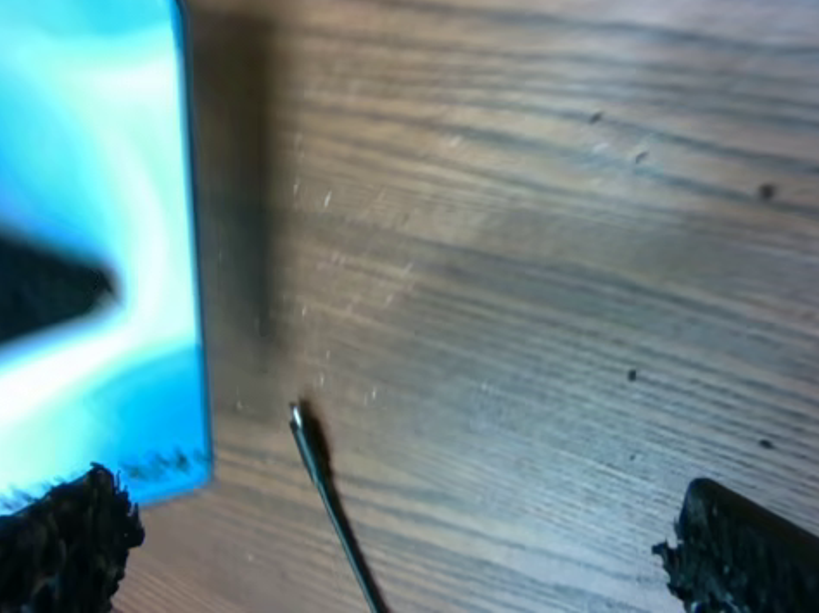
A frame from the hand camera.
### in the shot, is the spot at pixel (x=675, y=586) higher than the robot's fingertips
No.

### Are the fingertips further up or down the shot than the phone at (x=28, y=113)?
Down.

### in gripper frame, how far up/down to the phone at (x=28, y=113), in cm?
Up 5.7 cm.

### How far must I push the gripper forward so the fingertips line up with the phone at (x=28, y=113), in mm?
Roughly 63 mm.

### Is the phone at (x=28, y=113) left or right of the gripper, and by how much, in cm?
Left 8.9 cm.

